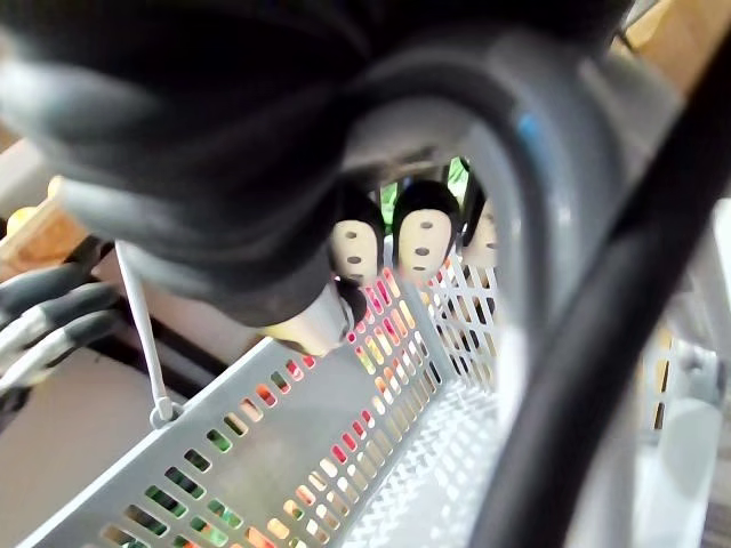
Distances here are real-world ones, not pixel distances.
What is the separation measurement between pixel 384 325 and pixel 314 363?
78 mm

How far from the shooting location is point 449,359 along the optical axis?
1.136ft

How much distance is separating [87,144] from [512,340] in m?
0.07

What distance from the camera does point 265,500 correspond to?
0.26 m

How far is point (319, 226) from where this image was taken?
0.07 m

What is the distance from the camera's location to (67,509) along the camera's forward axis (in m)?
0.18

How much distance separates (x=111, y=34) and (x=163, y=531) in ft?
0.88

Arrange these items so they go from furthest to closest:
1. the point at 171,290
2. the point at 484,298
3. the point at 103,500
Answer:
1. the point at 484,298
2. the point at 103,500
3. the point at 171,290

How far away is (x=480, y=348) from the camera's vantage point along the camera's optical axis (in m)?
0.31

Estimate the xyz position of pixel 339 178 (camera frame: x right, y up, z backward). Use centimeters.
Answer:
(-0.3, 2.2, -7.1)

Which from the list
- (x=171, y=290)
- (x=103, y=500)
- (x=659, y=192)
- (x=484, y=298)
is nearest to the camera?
(x=659, y=192)

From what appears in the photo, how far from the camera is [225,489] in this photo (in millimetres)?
234

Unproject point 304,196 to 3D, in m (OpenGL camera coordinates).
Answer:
(-0.010, 0.017, -0.066)

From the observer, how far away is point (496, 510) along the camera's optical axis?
0.05 m

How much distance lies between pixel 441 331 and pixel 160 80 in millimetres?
317

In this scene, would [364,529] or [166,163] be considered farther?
[364,529]

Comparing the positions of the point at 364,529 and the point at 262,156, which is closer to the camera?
the point at 262,156

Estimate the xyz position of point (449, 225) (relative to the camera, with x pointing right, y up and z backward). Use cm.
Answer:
(2.4, 1.6, -9.0)

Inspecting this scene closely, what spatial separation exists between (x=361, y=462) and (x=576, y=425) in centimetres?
27.2

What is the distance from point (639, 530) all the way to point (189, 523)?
0.24 m

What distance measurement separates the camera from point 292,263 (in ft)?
0.25

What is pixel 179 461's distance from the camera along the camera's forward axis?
0.21 m
